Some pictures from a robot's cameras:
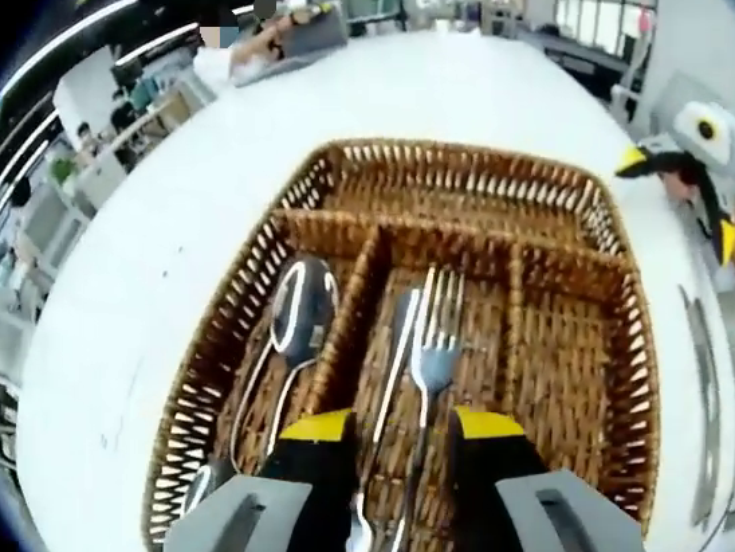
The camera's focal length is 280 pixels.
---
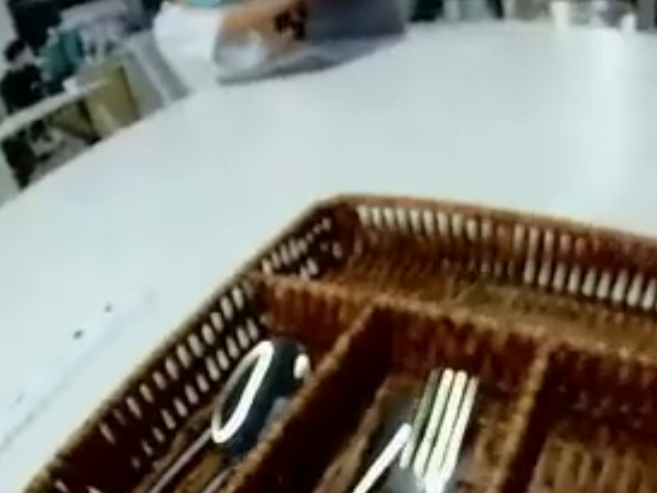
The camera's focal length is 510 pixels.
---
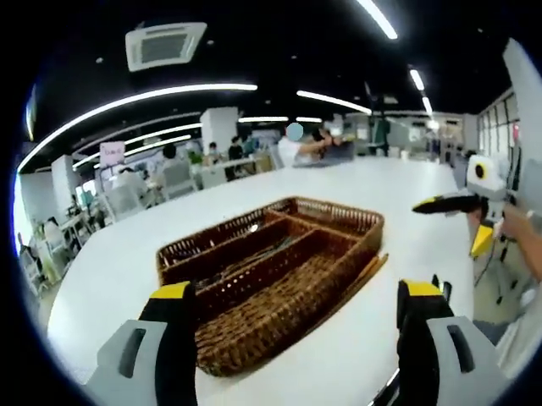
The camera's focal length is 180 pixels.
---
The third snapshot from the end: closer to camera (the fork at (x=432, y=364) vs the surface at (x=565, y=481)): the surface at (x=565, y=481)
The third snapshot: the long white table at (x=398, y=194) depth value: 20.7 inches
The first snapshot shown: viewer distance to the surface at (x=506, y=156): 7.7 inches
